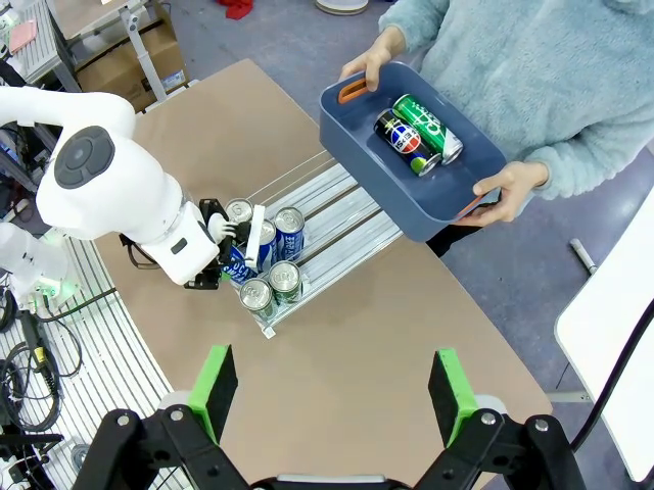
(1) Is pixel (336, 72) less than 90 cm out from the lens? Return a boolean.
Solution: false
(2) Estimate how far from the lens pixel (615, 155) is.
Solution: 47.5 cm
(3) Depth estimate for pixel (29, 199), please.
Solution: 169.8 cm
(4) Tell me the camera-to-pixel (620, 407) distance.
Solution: 66.0 cm
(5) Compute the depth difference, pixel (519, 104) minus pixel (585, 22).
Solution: 17.6 cm
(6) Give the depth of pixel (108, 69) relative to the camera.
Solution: 157.3 cm
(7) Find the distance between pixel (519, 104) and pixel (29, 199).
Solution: 242.5 cm
